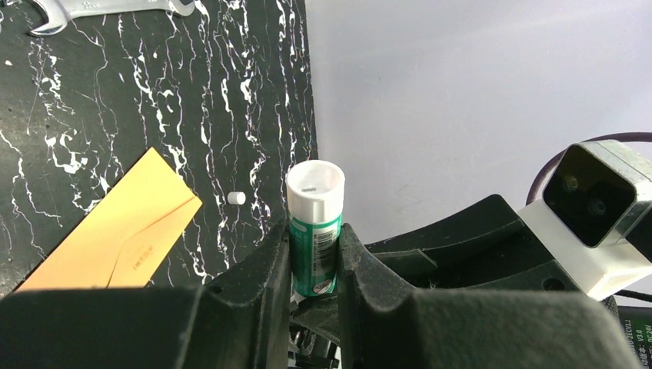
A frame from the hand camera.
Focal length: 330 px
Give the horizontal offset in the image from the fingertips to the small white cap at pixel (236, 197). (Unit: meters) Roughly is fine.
0.13 metres left

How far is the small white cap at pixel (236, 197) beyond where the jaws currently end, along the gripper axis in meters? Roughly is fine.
0.24 metres

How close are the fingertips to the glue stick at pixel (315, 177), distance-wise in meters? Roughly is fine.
0.04 metres

